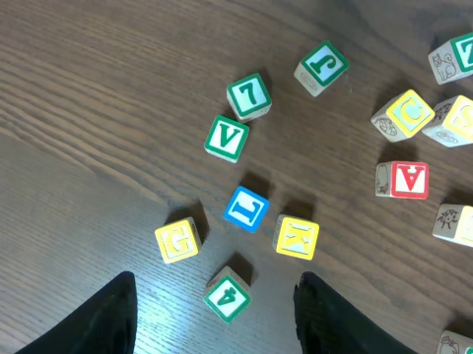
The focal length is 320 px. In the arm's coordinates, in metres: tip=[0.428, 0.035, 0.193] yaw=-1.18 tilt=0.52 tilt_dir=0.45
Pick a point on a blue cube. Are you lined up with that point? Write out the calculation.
Blue cube: at (246, 209)
Going straight down, the gripper lands at: (219, 228)
Error right in the picture ≈ 0.022 m
Error up in the picture ≈ 0.018 m
Picture right, in the arm's axes = (cos(yaw), sin(yaw)) = (cos(-1.18), sin(-1.18)) = (0.381, -0.925)
Picture up, in the arm's axes = (-sin(yaw), cos(yaw)) = (0.925, 0.381)
Move = error right × picture right + error up × picture up = 0.022 × (0.381, -0.925) + 0.018 × (0.925, 0.381) = (0.025, -0.013) m
New position = tip + move = (0.428, 0.035) + (0.025, -0.013) = (0.453, 0.022) m
Distance to move = √(0.025² + (-0.013)²) = 0.028 m
Lined up (within 0.02 m)? 0.028 ≥ 0.02, so no
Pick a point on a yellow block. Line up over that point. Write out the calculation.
Yellow block: at (176, 235)
Going straight down, the gripper lands at: (219, 228)
Error right in the picture ≈ -0.035 m
Error up in the picture ≈ -0.004 m
Picture right, in the arm's axes = (cos(yaw), sin(yaw)) = (cos(-1.18), sin(-1.18)) = (0.381, -0.925)
Picture up, in the arm's axes = (-sin(yaw), cos(yaw)) = (0.925, 0.381)
Move = error right × picture right + error up × picture up = -0.035 × (0.381, -0.925) + (-0.004) × (0.925, 0.381) = (-0.017, 0.031) m
New position = tip + move = (0.428, 0.035) + (-0.017, 0.031) = (0.411, 0.066) m
Distance to move = √((-0.017)² + 0.031²) = 0.035 m
Lined up to begin with (within 0.02 m)? 0.035 ≥ 0.02, so no
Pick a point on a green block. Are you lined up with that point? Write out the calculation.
Green block: at (227, 137)
Going straight down, the gripper lands at: (219, 228)
Error right in the picture ≈ 0.006 m
Error up in the picture ≈ 0.078 m
Picture right, in the arm's axes = (cos(yaw), sin(yaw)) = (cos(-1.18), sin(-1.18)) = (0.381, -0.925)
Picture up, in the arm's axes = (-sin(yaw), cos(yaw)) = (0.925, 0.381)
Move = error right × picture right + error up × picture up = 0.006 × (0.381, -0.925) + 0.078 × (0.925, 0.381) = (0.074, 0.024) m
New position = tip + move = (0.428, 0.035) + (0.074, 0.024) = (0.502, 0.059) m
Distance to move = √(0.074² + 0.024²) = 0.078 m
Lined up (within 0.02 m)? 0.078 ≥ 0.02, so no
